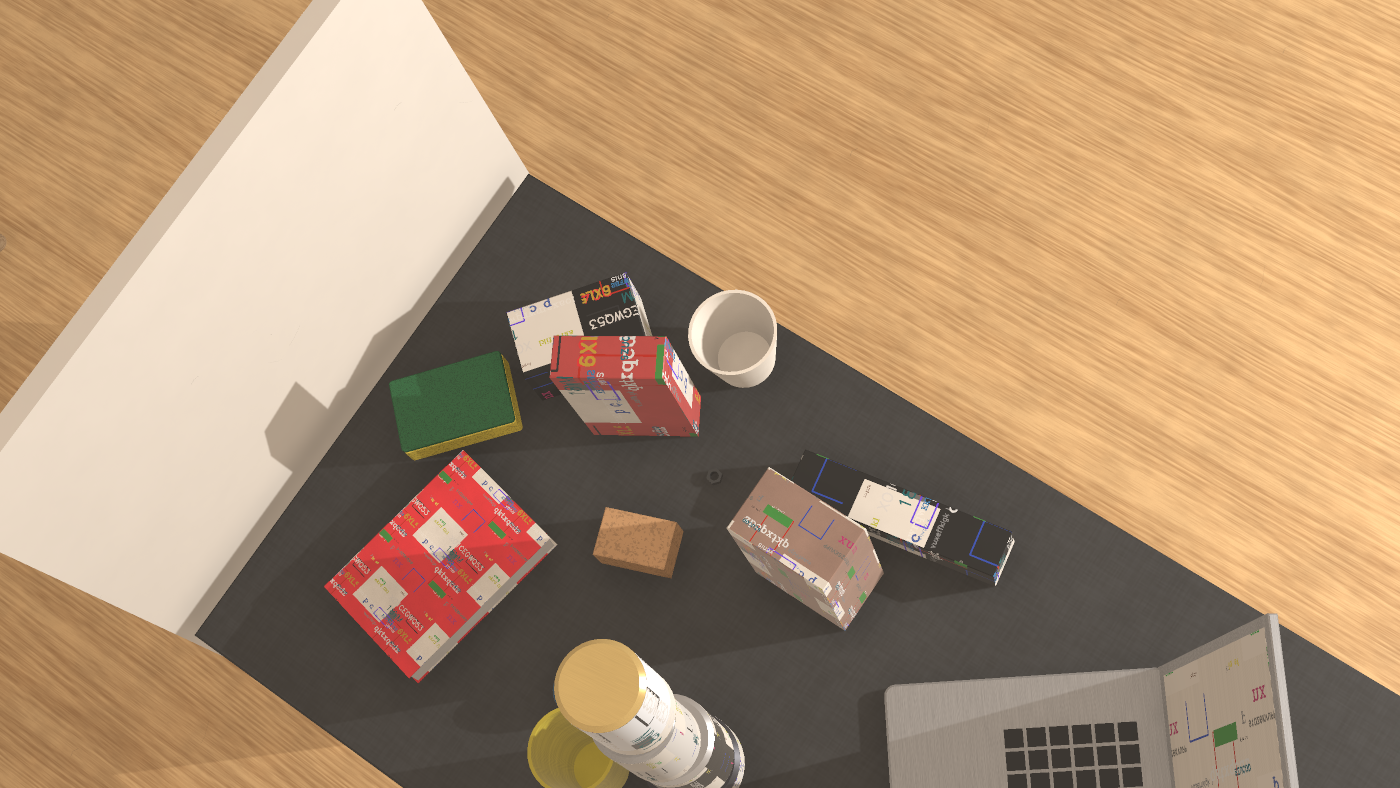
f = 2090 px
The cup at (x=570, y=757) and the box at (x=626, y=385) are 0.33 m apart.
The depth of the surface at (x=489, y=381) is 1.92 m.
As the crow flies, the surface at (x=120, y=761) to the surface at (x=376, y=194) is 1.12 m.
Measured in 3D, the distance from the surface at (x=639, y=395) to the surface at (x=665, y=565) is 0.16 m.
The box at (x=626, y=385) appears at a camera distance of 1.77 m.
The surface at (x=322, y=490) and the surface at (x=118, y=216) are 1.08 m apart.
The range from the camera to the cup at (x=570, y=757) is 1.82 m.
